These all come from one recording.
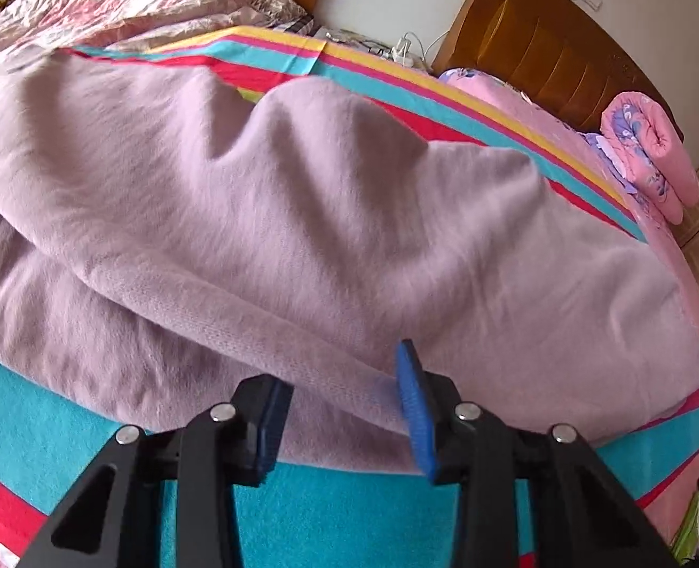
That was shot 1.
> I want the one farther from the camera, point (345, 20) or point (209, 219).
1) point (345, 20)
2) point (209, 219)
1
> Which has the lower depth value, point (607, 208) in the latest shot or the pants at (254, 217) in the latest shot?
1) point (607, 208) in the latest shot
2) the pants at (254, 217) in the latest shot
2
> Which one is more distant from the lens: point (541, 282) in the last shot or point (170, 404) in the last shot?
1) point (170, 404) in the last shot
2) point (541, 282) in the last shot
2
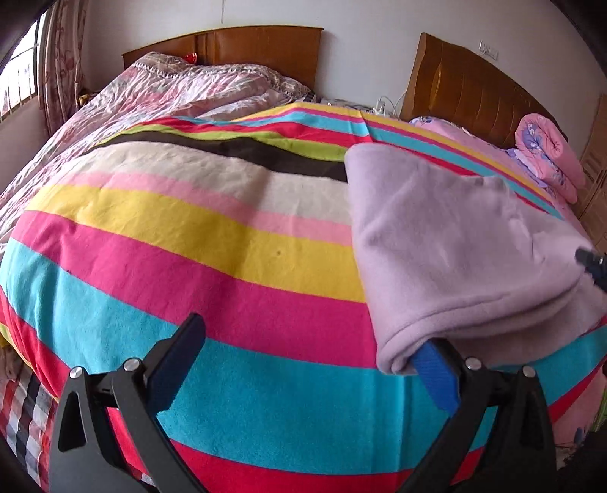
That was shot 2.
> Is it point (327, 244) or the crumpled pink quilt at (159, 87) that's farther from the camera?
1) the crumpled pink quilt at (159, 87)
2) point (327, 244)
1
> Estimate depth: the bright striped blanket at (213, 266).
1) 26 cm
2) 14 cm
2
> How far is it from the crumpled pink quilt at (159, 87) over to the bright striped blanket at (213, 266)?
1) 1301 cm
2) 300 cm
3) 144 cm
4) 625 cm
3
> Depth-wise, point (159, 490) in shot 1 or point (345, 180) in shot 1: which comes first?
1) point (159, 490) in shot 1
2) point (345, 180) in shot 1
1
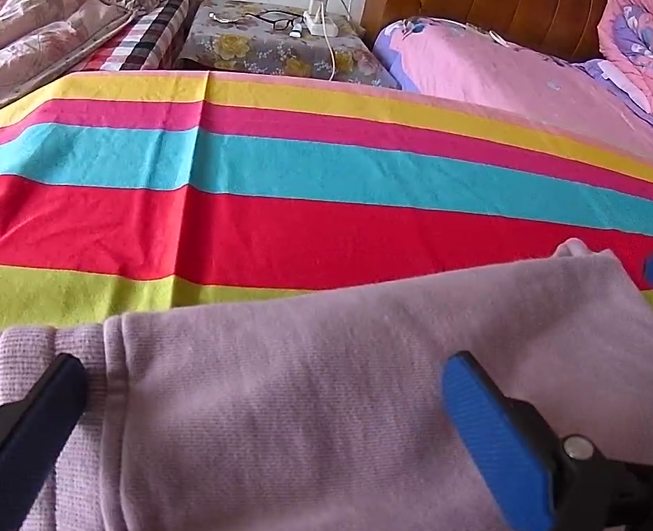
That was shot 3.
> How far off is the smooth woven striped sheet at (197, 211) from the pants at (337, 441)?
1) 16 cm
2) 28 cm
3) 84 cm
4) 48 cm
1
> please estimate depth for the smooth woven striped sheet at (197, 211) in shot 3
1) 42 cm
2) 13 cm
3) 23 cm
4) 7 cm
3
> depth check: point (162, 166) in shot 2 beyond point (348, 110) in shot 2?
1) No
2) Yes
1
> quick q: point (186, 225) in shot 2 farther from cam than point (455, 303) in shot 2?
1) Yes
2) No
1
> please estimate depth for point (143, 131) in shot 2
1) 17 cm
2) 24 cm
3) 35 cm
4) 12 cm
2
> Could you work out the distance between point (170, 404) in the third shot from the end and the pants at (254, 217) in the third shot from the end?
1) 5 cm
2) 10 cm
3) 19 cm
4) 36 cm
2
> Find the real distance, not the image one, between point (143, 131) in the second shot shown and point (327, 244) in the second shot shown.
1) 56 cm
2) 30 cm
2
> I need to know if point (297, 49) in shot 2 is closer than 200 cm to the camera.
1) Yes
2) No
1
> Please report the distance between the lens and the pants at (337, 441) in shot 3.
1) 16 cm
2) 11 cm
2
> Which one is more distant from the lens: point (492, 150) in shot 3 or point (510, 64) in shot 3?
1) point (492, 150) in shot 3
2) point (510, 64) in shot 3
2
